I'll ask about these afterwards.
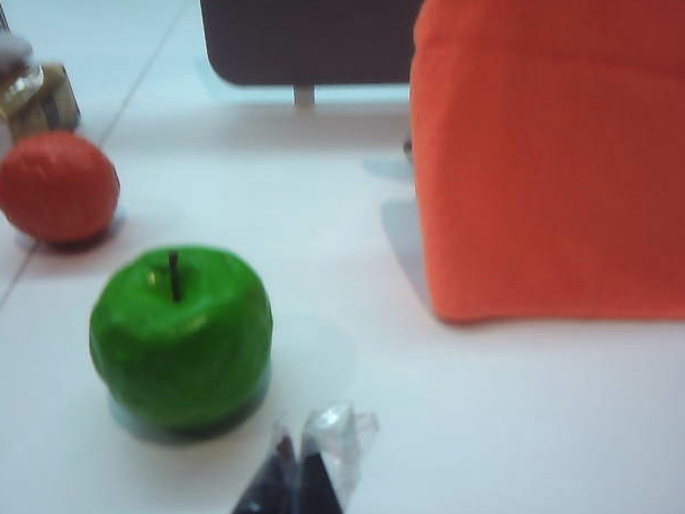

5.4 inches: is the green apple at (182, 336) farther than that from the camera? yes
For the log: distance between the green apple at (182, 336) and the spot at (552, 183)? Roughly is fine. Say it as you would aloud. nine inches
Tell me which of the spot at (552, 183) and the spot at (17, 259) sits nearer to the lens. the spot at (552, 183)
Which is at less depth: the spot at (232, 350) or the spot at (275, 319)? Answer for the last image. the spot at (232, 350)
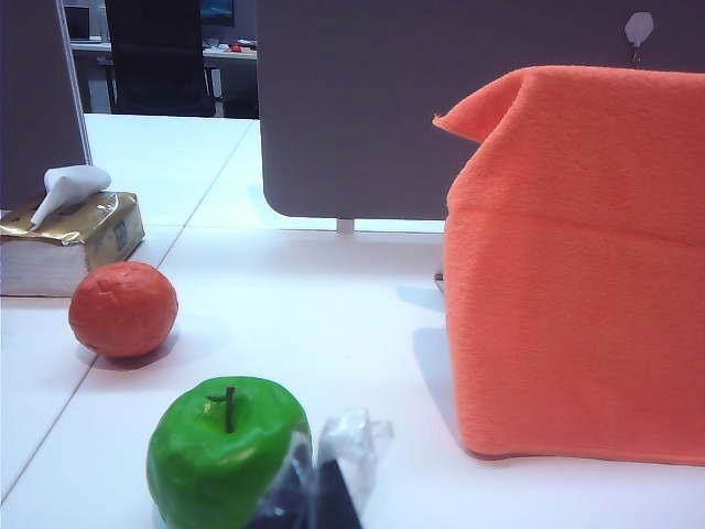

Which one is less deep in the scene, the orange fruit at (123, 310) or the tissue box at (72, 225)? the orange fruit
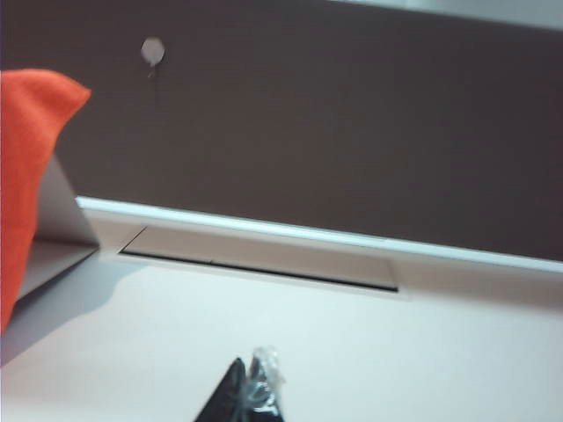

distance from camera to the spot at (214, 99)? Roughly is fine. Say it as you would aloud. twenty-three inches
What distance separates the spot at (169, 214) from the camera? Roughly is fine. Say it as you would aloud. twenty-five inches
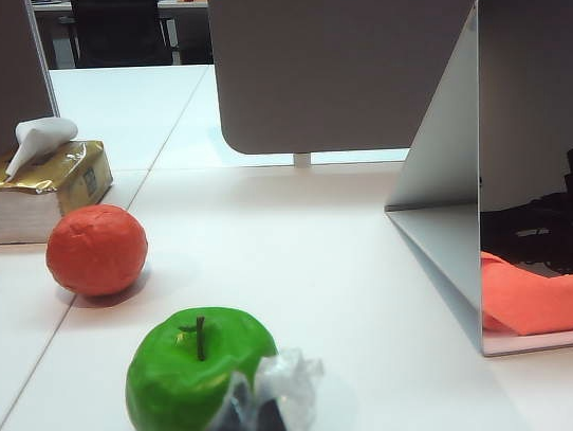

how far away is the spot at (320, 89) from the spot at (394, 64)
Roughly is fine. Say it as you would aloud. four inches
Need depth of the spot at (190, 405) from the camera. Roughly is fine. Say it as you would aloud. nine inches
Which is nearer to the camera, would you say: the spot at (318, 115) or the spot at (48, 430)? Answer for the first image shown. the spot at (48, 430)
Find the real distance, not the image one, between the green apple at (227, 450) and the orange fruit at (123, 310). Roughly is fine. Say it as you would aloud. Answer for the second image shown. seven inches
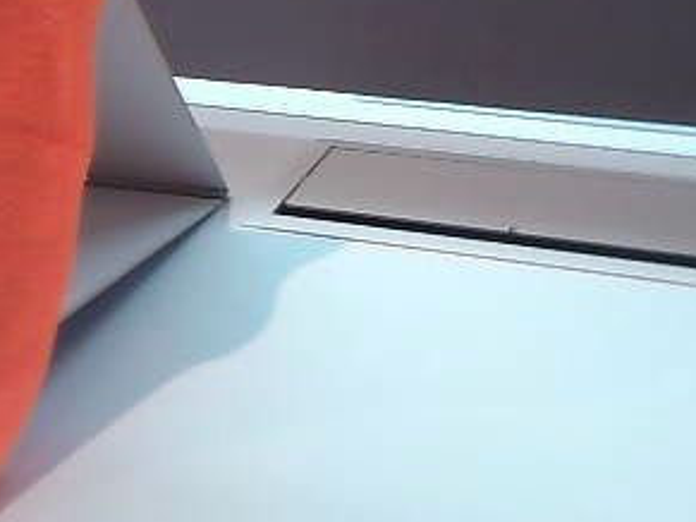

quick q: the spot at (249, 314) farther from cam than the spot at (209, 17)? no
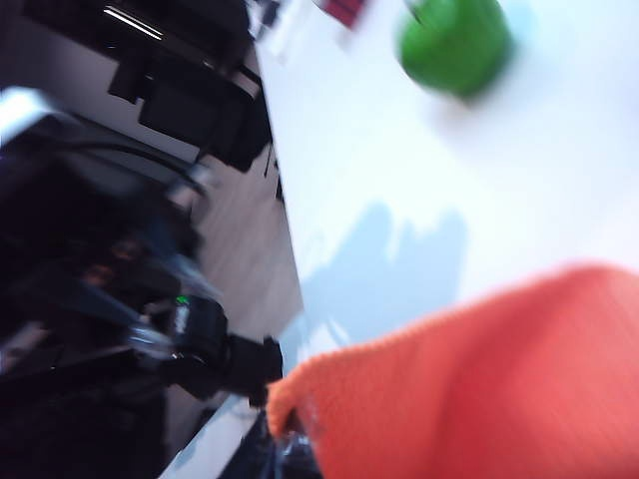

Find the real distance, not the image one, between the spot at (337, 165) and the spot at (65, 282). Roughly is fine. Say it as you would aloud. thirteen inches
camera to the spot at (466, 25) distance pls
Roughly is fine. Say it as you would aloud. twelve inches
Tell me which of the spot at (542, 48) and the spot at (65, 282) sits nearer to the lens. the spot at (65, 282)
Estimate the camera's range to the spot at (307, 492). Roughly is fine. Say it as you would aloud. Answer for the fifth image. fifteen inches
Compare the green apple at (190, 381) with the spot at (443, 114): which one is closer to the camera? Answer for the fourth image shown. the green apple at (190, 381)
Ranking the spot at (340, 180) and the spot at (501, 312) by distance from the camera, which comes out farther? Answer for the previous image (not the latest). the spot at (340, 180)
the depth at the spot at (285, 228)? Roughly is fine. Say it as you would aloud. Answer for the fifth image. twenty-one inches
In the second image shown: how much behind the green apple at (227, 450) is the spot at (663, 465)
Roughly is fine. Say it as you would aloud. four inches
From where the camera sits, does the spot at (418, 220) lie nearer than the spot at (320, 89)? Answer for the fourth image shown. yes
